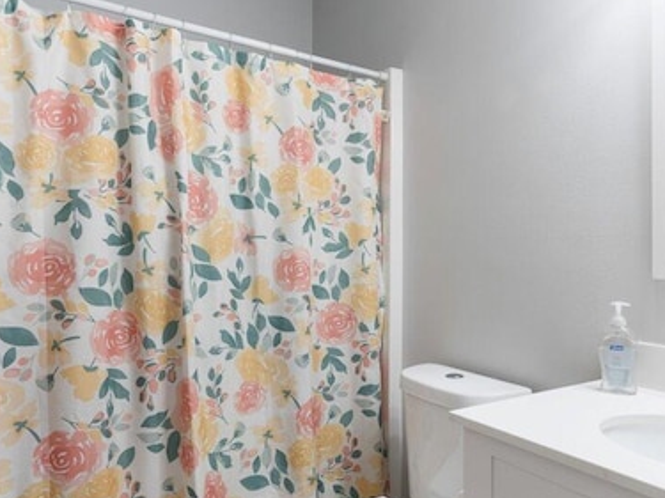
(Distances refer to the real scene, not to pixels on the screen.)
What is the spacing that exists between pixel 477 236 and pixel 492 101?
1.33ft

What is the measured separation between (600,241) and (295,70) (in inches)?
44.1

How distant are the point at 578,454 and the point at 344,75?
1.89 meters

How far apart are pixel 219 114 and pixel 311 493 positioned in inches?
49.8

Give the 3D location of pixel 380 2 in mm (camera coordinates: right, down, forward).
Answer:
(198, -968, 2112)

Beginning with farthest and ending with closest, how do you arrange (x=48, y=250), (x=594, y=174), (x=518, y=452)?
1. (x=48, y=250)
2. (x=594, y=174)
3. (x=518, y=452)

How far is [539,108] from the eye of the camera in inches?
55.2

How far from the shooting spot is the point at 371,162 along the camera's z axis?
6.41 feet

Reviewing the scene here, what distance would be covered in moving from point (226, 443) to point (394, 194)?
1.02 meters

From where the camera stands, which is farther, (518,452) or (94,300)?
(94,300)

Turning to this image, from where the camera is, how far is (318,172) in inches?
73.3

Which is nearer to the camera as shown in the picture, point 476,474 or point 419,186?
point 476,474

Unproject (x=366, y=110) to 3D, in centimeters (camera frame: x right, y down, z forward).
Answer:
(13, -50, 193)

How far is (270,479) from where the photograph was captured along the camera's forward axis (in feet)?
5.71

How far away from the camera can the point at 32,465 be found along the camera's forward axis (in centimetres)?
145

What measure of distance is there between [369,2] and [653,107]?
54.5 inches

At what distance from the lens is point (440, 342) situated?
1.76 m

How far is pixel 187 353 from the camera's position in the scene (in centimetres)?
156

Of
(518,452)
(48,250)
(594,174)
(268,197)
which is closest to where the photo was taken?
(518,452)

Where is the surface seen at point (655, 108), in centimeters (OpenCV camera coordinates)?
(71, -31, 111)

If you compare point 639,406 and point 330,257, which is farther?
point 330,257

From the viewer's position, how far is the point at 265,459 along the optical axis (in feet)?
5.68

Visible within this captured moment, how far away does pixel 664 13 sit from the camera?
1103 mm
